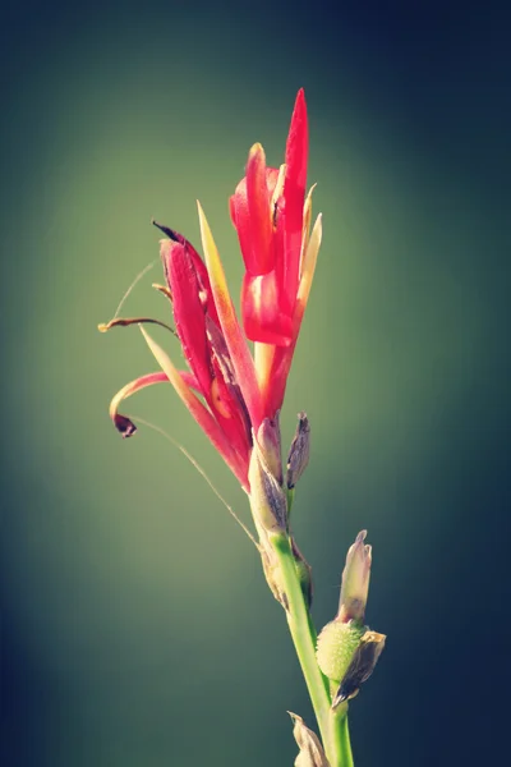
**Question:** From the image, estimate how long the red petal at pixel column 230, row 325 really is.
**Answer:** About 4.6 centimeters, I think.

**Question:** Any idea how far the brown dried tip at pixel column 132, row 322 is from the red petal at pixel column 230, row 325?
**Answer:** 2.6 centimeters or so.

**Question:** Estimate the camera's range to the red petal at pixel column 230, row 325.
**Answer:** Depth: 25.4 centimeters.

